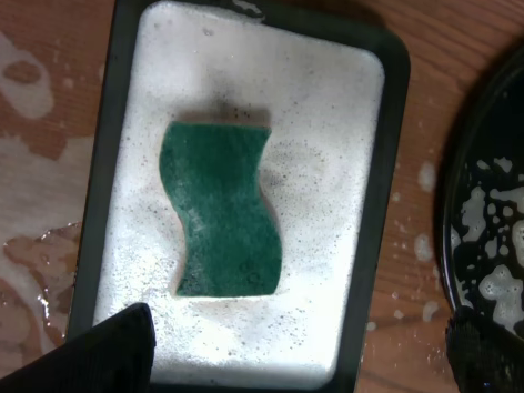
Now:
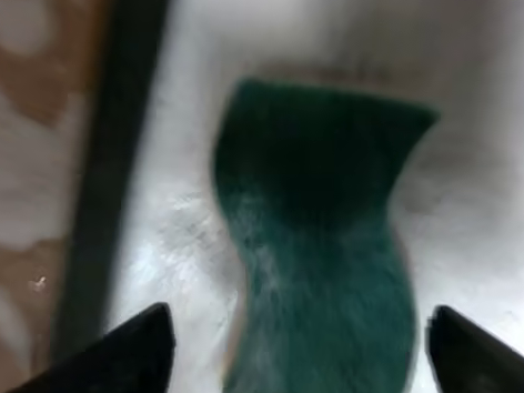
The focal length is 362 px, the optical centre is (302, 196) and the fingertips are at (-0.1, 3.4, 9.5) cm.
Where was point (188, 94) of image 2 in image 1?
[142, 134]
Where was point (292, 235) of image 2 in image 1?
[206, 199]
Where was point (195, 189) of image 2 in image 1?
[150, 185]
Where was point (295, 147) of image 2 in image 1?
[202, 154]
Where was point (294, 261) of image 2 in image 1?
[209, 213]
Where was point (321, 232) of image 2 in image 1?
[220, 195]
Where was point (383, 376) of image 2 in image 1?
[264, 271]
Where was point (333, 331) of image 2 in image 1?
[233, 248]
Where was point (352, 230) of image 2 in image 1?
[237, 193]
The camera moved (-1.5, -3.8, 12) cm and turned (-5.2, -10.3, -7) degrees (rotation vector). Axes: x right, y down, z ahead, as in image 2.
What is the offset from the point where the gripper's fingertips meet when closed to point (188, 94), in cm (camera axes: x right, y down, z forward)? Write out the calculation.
In image 1: (142, 134)
Lens distortion: small
Corrected for the turn = (142, 134) rotated by (5.2, 10.3, 7) degrees = (222, 90)
Disparity in x = 222 - 188 = 34 px
Pixels from centre = 222 - 302 = -80 px
Depth = (focal length × move right - pixels from centre × move ahead) / disparity = (362 × (-1.5) - (-80) × 12) / 34 = (-543 - (-960)) / 34 = 417 / 34 = 12.3 cm
Right of the camera = (x - centre x) × depth / focal length = (188 - 302) × 12.3 / 362 = -3.9 cm
Down from the camera = (y - centre y) × depth / focal length = (94 - 196) × 12.3 / 362 = -3.5 cm
From the fingertips = (right, down, depth) - fingertips = (-3.9, -3.5, 12.3) - (-0.1, 3.4, 9.5) = (-3.8, -6.9, 2.8) cm
Between the fingers? no
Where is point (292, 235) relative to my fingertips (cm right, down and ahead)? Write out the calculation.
In image 1: (206, 199)
Lens distortion: small
Corrected for the turn = (206, 199) rotated by (5.2, 10.3, 7) degrees = (275, 159)
Disparity in y = 159 - 235 = -76 px
Pixels from centre = 159 - 196 = -37 px
Depth = (focal length × move down - pixels from centre × move ahead) / disparity = (362 × (-3.8) - (-37) × 12) / (-76) = (-1375.6 - (-444)) / (-76) = -931.6 / (-76) = 12.3 cm
Right of the camera = (x - centre x) × depth / focal length = (292 - 302) × 12.3 / 362 = -0.3 cm
Down from the camera = (y - centre y) × depth / focal length = (235 - 196) × 12.3 / 362 = 1.3 cm
From the fingertips = (right, down, depth) - fingertips = (-0.3, 1.3, 12.3) - (-0.1, 3.4, 9.5) = (-0.2, -2.1, 2.8) cm
Between the fingers? no
